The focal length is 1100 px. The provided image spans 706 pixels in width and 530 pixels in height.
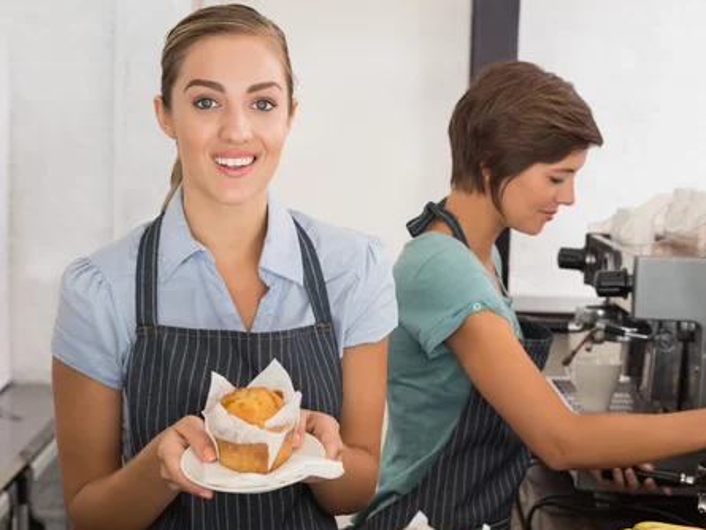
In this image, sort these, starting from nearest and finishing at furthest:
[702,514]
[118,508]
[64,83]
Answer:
1. [118,508]
2. [702,514]
3. [64,83]

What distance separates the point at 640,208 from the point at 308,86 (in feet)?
6.33

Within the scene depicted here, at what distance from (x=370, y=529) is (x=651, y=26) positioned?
278cm

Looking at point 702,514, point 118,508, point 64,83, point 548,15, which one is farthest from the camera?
point 548,15

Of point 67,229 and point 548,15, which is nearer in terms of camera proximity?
point 67,229

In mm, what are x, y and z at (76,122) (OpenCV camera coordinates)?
(-836, -430, 3292)

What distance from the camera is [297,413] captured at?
1331mm

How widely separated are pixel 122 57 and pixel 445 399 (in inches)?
66.6

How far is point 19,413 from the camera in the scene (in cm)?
301

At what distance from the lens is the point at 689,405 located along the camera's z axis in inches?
89.9

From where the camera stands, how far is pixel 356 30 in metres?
4.23

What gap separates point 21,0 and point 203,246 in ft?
6.28

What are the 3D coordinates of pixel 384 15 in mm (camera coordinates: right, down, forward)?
(122, -961, 4216)

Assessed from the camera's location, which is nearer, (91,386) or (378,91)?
(91,386)

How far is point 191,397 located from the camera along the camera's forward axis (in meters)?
1.63

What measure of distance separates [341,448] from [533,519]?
82cm

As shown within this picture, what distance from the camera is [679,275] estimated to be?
2.26m

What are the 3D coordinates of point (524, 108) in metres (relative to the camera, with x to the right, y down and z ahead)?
(0.32, -0.30, 2.09)

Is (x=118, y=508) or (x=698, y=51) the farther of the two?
(x=698, y=51)

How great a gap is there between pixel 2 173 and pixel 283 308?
5.92 ft

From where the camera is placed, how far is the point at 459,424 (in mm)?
2089

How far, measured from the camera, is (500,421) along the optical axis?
6.89ft

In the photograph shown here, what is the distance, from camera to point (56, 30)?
10.7 ft
